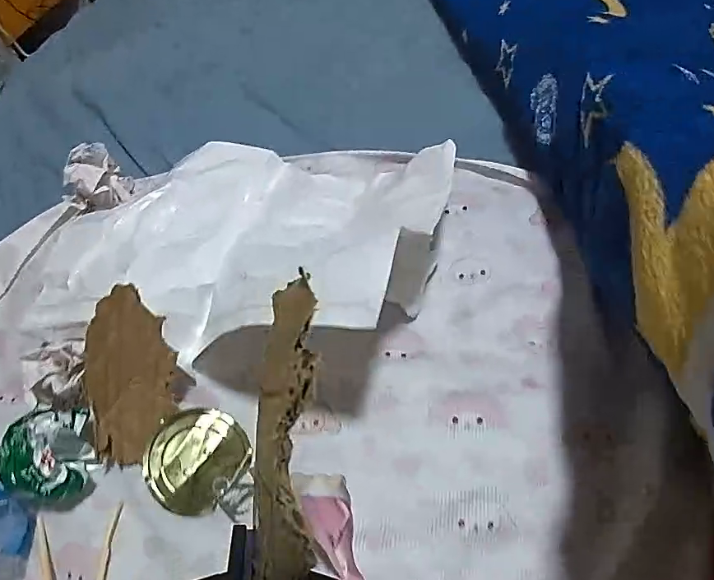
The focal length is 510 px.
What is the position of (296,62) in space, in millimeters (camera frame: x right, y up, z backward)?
(-59, 271, -557)

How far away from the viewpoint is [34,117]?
2.064ft

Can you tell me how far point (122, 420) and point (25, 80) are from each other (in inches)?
33.80

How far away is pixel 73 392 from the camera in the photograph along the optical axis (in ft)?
0.96

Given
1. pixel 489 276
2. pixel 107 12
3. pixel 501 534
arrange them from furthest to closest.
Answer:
pixel 107 12
pixel 489 276
pixel 501 534

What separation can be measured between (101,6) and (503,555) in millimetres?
1313

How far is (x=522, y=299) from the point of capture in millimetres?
311

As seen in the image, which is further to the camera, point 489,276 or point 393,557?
point 489,276

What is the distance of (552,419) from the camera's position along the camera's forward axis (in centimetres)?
25.6

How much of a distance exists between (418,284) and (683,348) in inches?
7.32

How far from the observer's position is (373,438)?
0.27 meters

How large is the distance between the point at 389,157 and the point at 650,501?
0.31m

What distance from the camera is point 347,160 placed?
0.42 metres

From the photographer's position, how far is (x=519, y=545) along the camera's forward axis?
214 millimetres

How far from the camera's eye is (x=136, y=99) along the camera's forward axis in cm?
57.6

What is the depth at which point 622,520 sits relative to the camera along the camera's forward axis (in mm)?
207

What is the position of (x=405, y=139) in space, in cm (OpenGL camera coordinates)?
(4.6, 13.3, -43.5)

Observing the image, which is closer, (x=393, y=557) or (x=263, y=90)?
(x=393, y=557)

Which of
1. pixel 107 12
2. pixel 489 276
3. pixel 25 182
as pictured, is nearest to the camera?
pixel 489 276

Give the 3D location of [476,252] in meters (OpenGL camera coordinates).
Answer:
(0.081, 0.028, -0.340)

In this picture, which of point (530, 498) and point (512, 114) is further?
point (512, 114)

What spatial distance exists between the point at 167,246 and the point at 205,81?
30.8 centimetres

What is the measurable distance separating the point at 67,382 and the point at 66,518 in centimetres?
9.3
